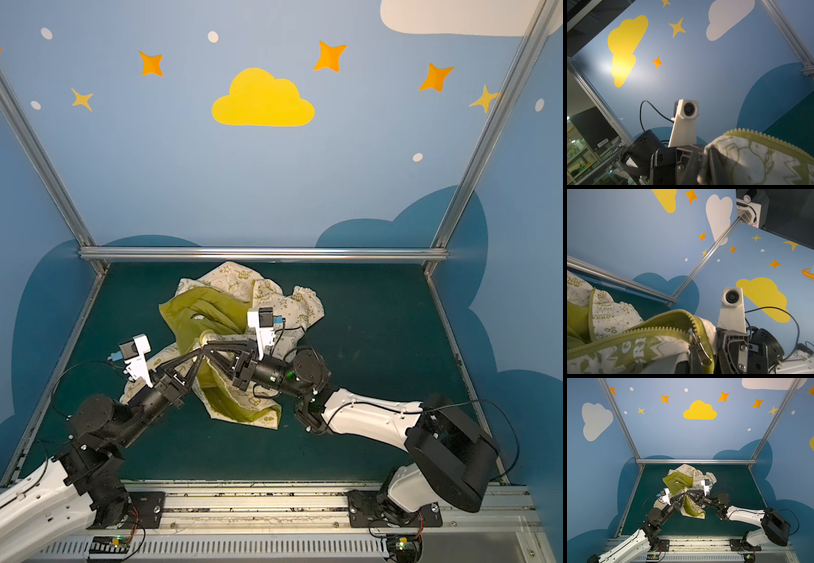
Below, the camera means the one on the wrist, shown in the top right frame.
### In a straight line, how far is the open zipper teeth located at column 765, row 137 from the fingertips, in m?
0.058 metres

